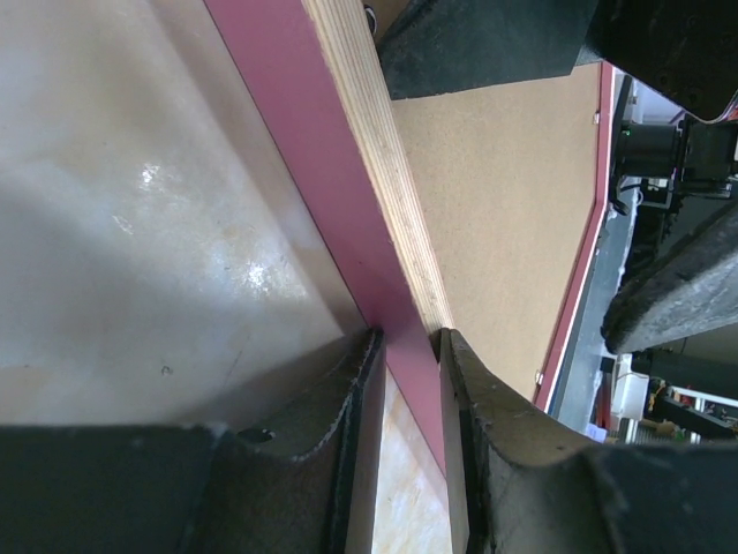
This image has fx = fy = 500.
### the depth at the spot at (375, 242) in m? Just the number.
0.116

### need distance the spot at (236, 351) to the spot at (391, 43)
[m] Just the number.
0.072

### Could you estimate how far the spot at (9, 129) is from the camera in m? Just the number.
0.065

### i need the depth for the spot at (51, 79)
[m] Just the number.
0.067

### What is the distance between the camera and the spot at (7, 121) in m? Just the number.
0.064

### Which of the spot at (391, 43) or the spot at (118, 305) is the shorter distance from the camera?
spot at (118, 305)

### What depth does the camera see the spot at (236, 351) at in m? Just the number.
0.105

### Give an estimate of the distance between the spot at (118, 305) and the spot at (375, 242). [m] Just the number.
0.055

